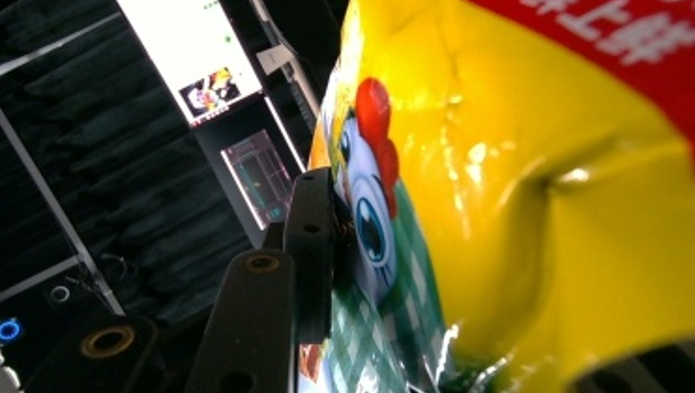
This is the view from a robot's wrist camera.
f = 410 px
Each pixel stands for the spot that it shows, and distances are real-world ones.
The straight-line distance between the point at 220,247 and the point at 205,214 is 0.7 ft.
The straight-line distance between the point at 75,279 and the point at 27,96 is 3.5 ft.
The straight-line distance between the point at 197,135 and the point at 188,289 is 3.2 ft.
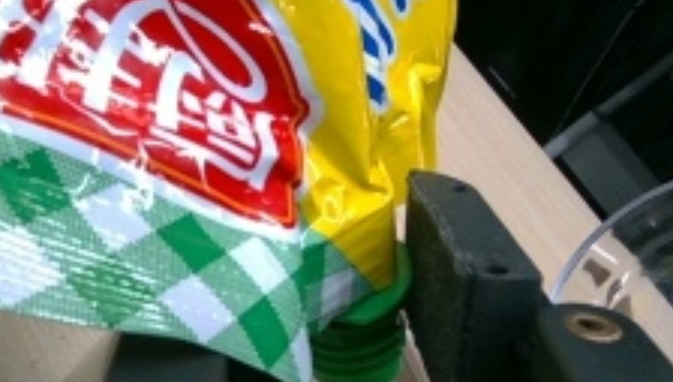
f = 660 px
The straight-line distance between the point at 103,70 and the point at 383,347 is 0.2 ft.
The straight-line distance between the point at 446,257 and the point at 629,76 is 5.9 ft.
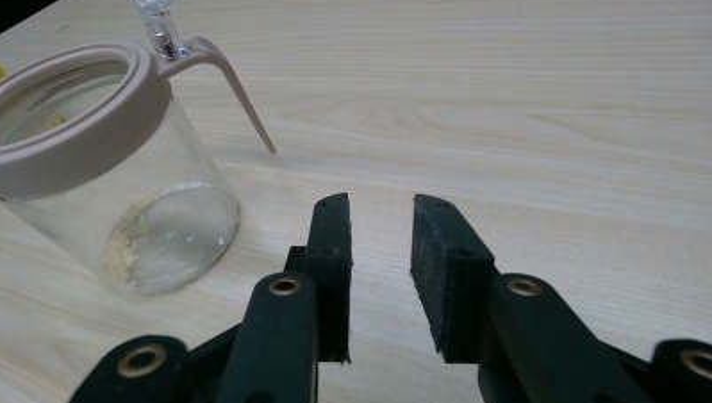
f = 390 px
The straight-line distance between the point at 145,255 and the point at 66,328 is 0.2 ft.
The straight-line distance between the point at 500,355 and the point at 165,279 is 0.5 ft.
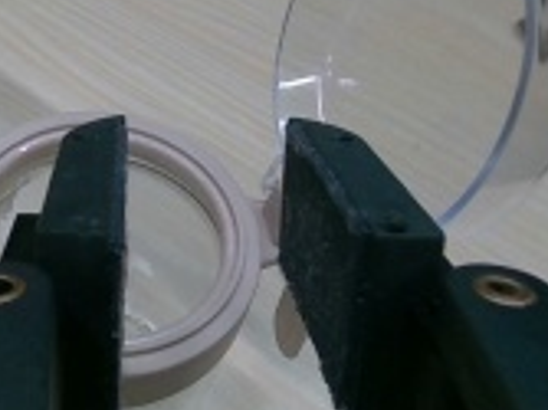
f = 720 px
The straight-line distance between the point at 27,73 and the point at 27,388 is 1.0 ft.
The straight-line distance between the point at 86,234 and the point at 251,145 is 0.9 ft.
